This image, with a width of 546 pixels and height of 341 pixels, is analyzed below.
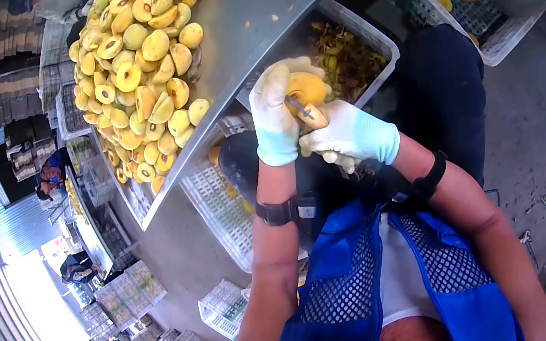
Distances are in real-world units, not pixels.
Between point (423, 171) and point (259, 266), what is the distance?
11.45 inches

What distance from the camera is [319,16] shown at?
639 mm

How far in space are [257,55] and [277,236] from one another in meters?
0.303

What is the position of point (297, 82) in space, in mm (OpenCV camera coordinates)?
(29, -109, 271)

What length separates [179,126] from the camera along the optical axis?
515mm

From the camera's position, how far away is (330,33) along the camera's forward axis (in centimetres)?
64.5

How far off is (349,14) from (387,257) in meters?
0.468

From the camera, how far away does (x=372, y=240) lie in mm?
307

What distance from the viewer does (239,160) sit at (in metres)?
0.441

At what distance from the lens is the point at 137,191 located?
2.762 ft

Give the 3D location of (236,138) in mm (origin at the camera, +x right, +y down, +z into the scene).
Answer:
(-73, -63, 457)

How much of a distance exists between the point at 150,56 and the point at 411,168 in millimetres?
539

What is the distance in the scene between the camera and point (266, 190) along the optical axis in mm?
342

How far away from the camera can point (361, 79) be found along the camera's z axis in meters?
0.617

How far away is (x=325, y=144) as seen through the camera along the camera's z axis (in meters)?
0.285

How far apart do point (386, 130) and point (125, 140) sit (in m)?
0.629

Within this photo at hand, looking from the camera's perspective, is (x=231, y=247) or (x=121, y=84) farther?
(x=231, y=247)

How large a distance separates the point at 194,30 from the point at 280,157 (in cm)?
37.5

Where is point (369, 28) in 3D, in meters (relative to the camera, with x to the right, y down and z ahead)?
(0.200, -0.294, 0.381)
